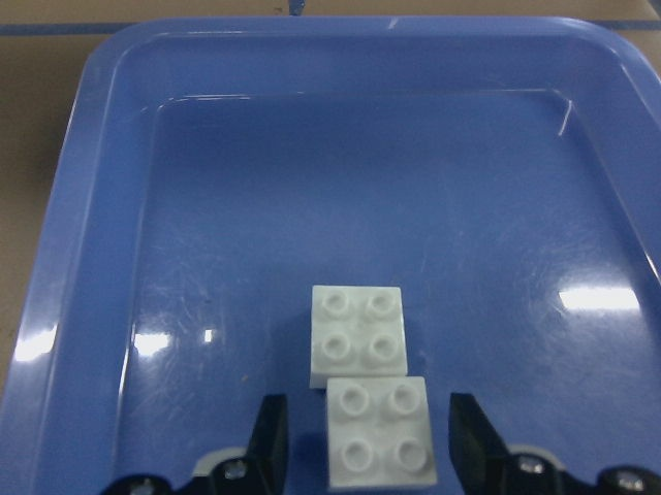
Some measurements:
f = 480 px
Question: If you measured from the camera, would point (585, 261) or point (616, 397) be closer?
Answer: point (616, 397)

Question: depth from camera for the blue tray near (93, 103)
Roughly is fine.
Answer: 200 mm

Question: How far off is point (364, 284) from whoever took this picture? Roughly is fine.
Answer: 196 mm

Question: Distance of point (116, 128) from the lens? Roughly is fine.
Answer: 205 mm

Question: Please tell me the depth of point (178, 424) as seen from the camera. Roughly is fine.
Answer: 164 mm

